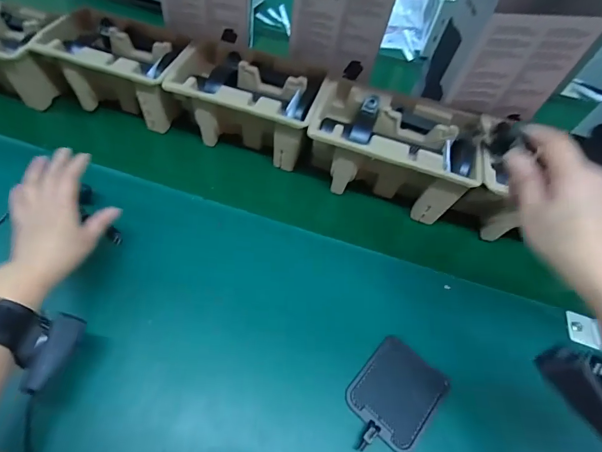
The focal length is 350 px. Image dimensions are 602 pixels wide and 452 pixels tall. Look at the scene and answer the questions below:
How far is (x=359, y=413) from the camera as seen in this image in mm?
368

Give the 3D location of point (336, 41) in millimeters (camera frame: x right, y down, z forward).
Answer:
(55, -303, 583)

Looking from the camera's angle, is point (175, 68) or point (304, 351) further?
point (175, 68)

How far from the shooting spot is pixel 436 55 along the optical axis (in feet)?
1.889

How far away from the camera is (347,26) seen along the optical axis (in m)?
0.565

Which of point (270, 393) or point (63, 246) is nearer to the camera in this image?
point (63, 246)

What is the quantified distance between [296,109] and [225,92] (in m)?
0.105

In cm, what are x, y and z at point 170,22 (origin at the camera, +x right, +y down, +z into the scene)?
(-23.5, -36.4, 60.0)

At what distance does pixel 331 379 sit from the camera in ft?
1.280

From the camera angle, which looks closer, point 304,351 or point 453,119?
point 304,351

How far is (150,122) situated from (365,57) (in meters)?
0.377

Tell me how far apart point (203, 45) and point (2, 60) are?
0.298 meters

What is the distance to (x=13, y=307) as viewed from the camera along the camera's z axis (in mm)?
271

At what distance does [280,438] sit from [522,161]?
335 mm

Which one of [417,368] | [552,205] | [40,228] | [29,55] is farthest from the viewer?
[29,55]

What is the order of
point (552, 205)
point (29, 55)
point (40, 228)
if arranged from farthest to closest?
point (29, 55) → point (40, 228) → point (552, 205)

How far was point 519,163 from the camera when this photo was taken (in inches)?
12.16

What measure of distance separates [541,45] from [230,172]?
46.7 centimetres

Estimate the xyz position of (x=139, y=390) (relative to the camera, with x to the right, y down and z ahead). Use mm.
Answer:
(-168, 171, 343)

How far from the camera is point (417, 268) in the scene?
1.591 ft

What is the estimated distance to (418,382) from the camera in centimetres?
39.8

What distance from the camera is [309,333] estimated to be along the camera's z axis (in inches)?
16.59

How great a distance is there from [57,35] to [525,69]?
704 mm
